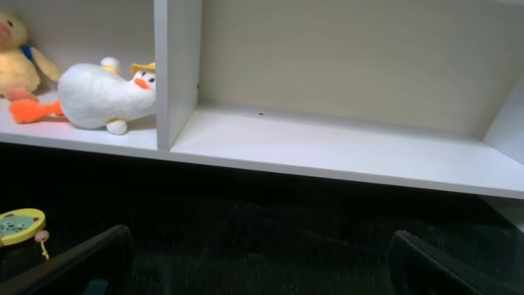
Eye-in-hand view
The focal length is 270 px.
Prompt: If the column index for the white duck plush were accidentally copied from the yellow duck, would it be too large or too small, with columns numbered left to right?
Response: Too small.

Prompt: If you covered the half of the photo that doesn't show the yellow duck, which half would stay visible, right or left?
Response: Left.

Prompt: Should someone who says the white duck plush appears left of the gripper in the wrist camera view be corrected?
Response: No.

